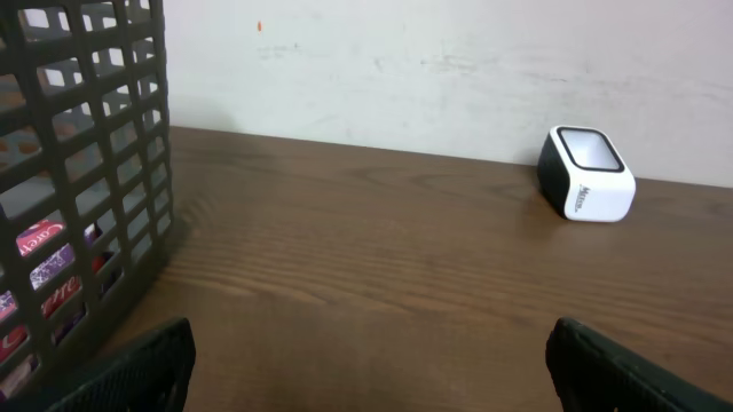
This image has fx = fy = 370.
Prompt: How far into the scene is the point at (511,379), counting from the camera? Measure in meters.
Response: 0.274m.

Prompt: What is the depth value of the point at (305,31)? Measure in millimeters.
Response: 523mm, roughly.

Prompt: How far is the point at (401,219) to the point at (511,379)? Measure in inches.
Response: About 8.4in.

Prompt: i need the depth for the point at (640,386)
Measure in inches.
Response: The camera is 2.5in from the point at (640,386).

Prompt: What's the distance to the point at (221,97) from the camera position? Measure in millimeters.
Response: Its depth is about 577mm.

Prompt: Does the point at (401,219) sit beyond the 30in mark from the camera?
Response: Nope

